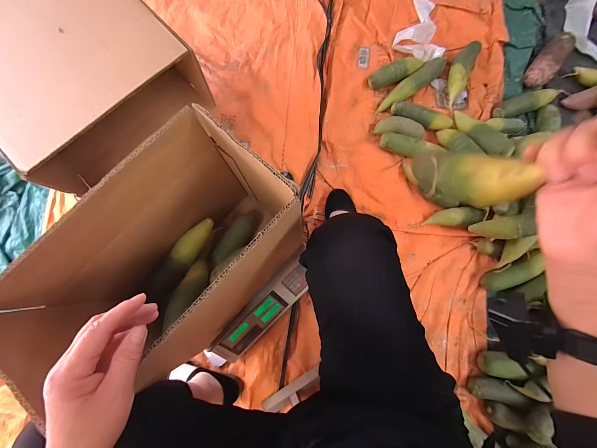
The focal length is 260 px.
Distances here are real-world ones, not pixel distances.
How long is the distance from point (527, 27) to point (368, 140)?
2.389 feet

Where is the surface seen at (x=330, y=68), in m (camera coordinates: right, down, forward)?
(0.106, -0.523, 0.885)

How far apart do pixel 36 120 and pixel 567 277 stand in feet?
2.41

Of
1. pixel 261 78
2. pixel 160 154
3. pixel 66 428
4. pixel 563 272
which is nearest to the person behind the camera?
pixel 66 428

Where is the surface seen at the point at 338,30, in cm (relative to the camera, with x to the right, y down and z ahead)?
(14.1, -68.0, 92.2)

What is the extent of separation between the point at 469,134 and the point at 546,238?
0.66 m

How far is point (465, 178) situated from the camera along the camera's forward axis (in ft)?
0.91

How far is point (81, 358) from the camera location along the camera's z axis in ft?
0.70

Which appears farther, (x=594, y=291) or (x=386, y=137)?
(x=386, y=137)

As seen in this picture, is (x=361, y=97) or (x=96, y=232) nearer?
(x=96, y=232)

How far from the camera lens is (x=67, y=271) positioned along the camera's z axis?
0.37 metres

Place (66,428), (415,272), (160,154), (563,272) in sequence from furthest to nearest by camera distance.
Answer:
(415,272)
(160,154)
(563,272)
(66,428)

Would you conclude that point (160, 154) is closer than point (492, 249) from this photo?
Yes

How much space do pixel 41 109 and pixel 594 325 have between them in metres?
0.76

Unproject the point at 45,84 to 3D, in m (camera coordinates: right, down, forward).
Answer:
(-0.427, -0.234, 0.443)

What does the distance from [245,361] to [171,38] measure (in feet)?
2.41

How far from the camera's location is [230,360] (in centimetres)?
67.9

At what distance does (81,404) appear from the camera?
0.666 feet

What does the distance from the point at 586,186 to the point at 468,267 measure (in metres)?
0.65

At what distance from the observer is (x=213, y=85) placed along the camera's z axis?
0.86 metres

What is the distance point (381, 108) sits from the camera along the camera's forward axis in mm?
857

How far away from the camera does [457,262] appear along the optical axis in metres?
0.77

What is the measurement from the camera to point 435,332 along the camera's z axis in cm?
71.8
